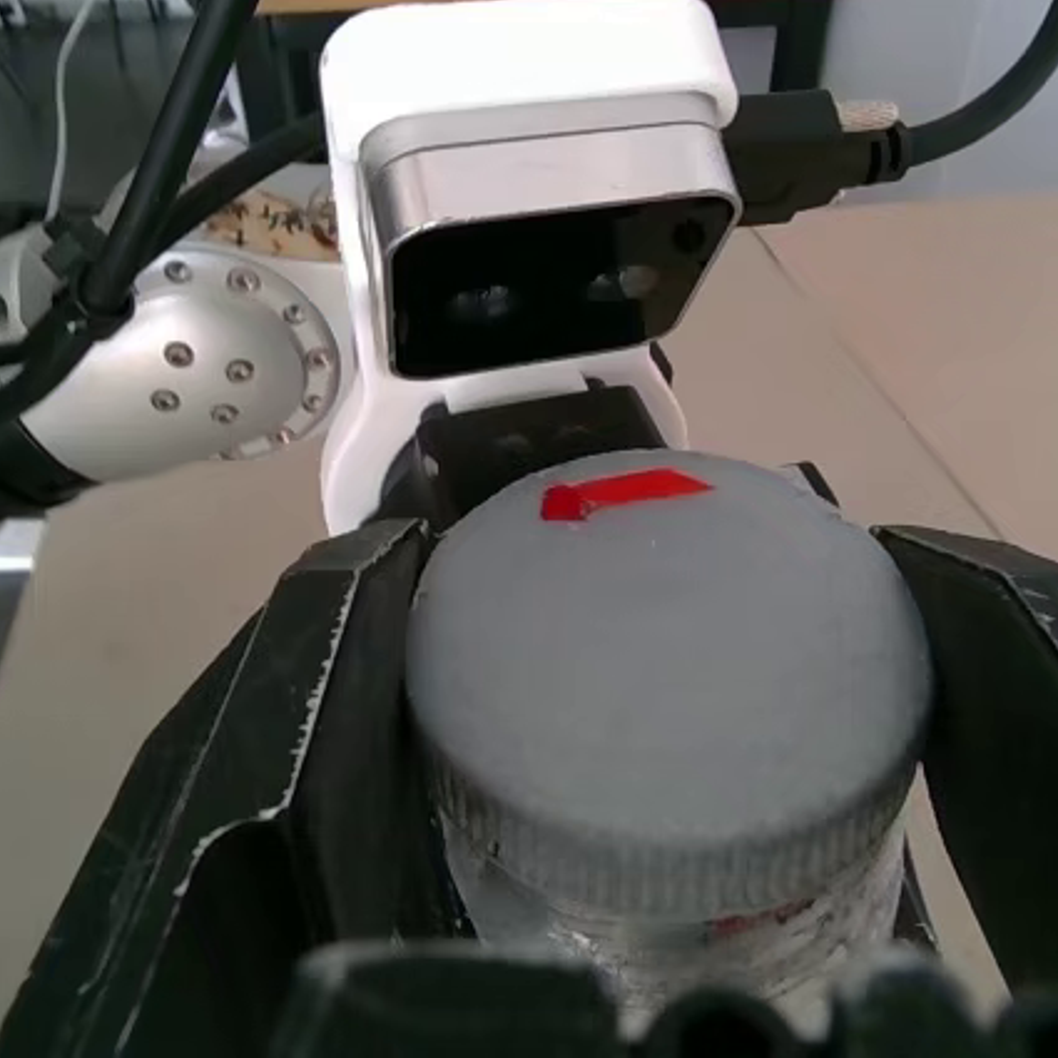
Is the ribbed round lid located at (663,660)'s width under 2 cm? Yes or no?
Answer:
no
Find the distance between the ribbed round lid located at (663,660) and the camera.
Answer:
around 0.083 m
